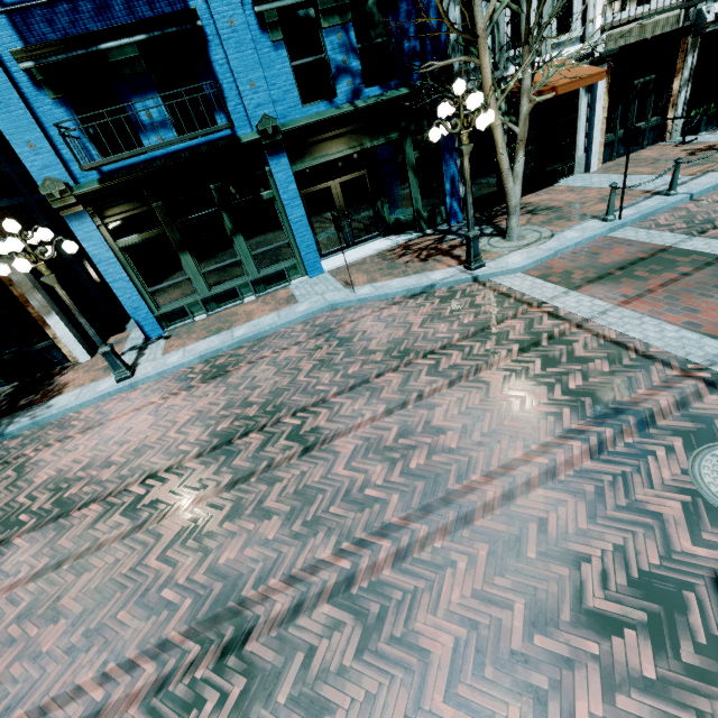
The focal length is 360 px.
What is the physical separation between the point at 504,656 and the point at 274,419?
4.32 metres

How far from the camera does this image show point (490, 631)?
9.76 ft

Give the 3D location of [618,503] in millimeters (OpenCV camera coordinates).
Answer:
(2562, 1422, 3541)

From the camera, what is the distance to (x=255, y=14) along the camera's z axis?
8203 mm

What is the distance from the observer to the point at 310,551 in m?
3.95

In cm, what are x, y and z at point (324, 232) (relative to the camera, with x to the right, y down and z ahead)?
(-113, -416, 1183)

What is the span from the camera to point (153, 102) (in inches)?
327

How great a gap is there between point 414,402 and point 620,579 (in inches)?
120

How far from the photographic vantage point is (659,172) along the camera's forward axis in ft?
36.2

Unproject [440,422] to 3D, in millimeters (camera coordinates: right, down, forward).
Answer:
(1136, 886, 5016)

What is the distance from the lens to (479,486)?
13.3ft

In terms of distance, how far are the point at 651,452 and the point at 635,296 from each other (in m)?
3.57

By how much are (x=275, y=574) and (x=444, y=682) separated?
1887 mm

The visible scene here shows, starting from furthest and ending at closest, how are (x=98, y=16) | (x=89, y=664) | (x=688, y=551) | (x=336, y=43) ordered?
(x=336, y=43) > (x=98, y=16) > (x=89, y=664) > (x=688, y=551)

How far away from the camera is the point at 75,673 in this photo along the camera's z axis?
139 inches

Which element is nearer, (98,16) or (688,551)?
(688,551)

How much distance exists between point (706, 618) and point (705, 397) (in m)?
2.63

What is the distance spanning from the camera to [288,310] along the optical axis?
9.42 m

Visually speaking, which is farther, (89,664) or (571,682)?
(89,664)

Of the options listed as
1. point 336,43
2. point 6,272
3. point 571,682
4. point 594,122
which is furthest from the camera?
point 594,122

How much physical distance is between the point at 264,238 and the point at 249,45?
14.1 feet

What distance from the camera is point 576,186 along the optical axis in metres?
11.9
